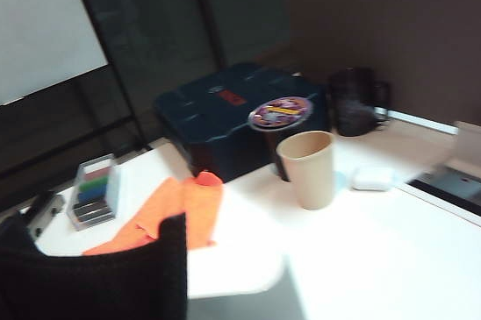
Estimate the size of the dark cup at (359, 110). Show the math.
Physical span ≈ 11.4 cm
Endpoints: (359, 67), (359, 134)
Span in pixels = 134 - 67 = 67 px
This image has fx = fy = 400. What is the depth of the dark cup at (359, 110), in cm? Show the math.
Distance from the camera = focal length * physical span / span in pixels = 400 * 11.4 / 67 = 68.1 cm
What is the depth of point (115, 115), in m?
2.673
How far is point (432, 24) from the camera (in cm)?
55.3
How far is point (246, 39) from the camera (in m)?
2.932
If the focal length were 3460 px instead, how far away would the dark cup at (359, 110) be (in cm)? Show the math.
Distance from the camera = focal length * physical span / span in pixels = 3460 * 11.4 / 67 = 588.7 cm
